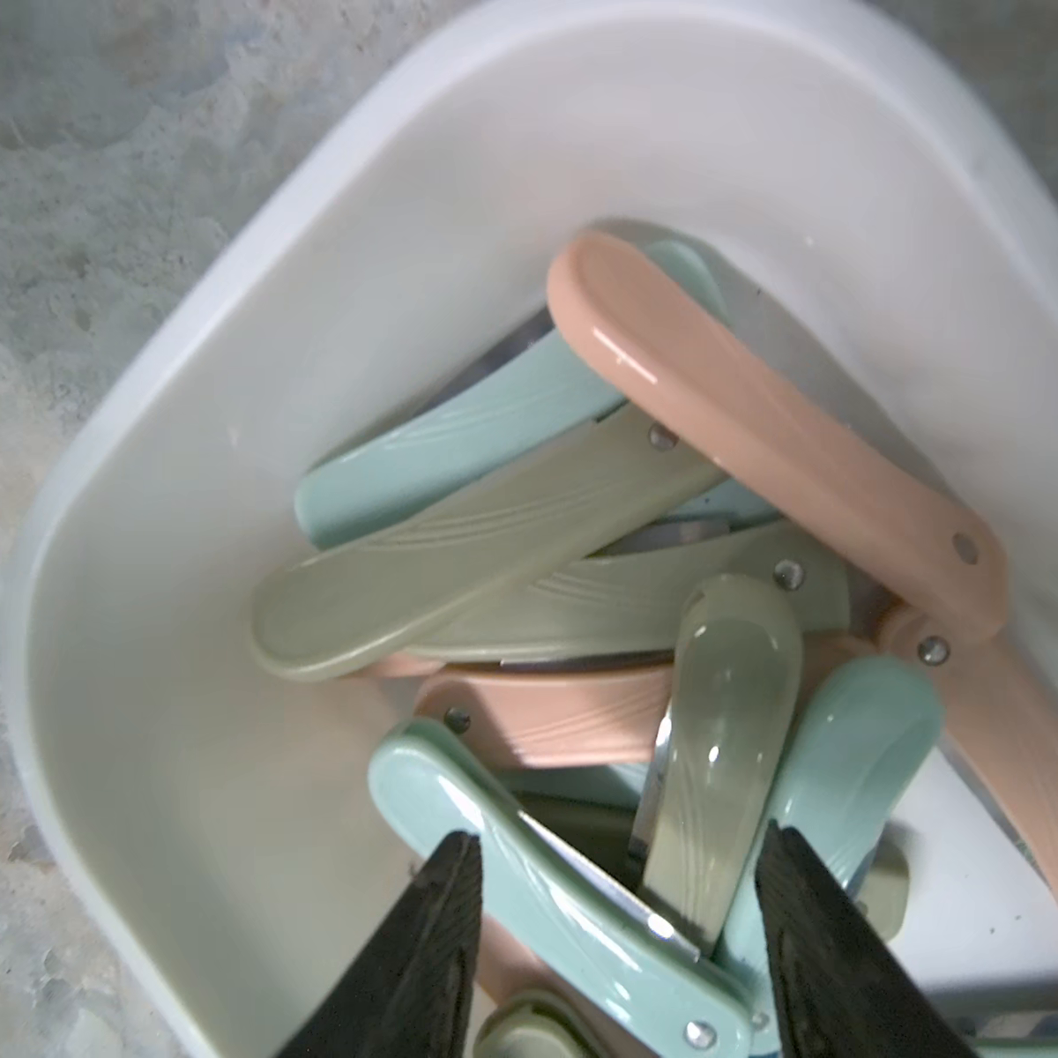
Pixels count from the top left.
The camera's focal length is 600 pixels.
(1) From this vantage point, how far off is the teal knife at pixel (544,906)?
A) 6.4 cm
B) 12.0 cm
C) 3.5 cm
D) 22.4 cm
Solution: B
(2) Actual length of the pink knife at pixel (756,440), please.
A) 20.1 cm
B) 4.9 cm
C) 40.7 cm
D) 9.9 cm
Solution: D
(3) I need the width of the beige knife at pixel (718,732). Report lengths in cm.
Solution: 2.3 cm.
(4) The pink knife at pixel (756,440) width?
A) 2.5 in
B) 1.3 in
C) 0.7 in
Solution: C
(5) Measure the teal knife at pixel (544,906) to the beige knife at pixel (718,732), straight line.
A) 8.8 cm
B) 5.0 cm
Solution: B
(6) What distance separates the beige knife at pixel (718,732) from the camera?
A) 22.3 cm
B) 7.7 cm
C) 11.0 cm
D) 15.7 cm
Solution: C
